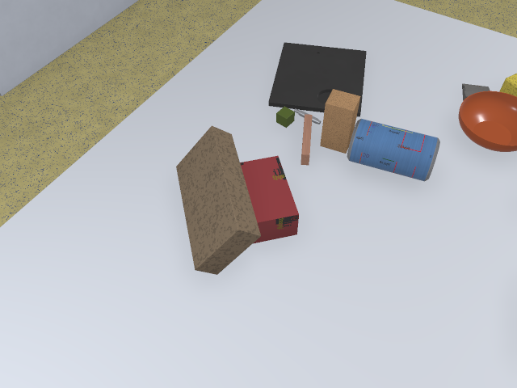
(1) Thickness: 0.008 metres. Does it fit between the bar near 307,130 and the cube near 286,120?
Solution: Yes.
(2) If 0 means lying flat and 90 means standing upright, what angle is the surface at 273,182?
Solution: ~0 deg.
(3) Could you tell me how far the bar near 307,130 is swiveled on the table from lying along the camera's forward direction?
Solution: ~7 deg.
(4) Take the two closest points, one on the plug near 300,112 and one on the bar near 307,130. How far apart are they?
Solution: ~0.005 metres.
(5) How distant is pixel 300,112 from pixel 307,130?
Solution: ~0.060 metres.
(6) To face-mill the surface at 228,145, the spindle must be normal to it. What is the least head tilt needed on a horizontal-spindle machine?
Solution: ~50 deg.
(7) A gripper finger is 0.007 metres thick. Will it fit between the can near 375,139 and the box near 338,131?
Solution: No.
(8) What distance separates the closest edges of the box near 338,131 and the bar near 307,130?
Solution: ~0.016 metres.
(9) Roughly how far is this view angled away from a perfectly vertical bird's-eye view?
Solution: ~38 deg.
